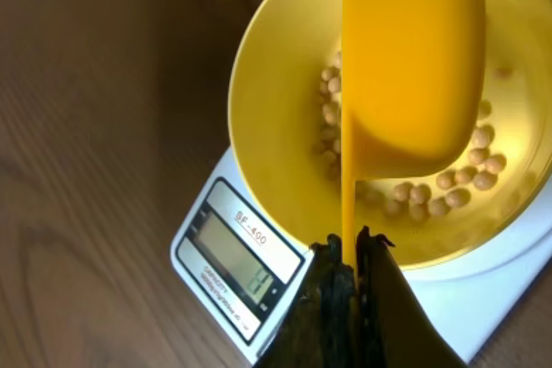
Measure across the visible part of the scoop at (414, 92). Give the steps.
Physical span: about 2.9 cm
Opposite edges: (343, 92), (480, 92)
Apparent span = 480 - 343 = 137 px
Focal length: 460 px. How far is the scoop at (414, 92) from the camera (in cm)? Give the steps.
Distance = focal length * physical span / apparent span = 460 * 2.9 / 137 = 9.7 cm
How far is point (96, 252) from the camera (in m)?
0.299
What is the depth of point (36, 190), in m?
0.336
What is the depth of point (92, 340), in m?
0.285
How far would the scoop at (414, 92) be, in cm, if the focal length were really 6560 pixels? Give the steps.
Distance = focal length * physical span / apparent span = 6560 * 2.9 / 137 = 138.9 cm
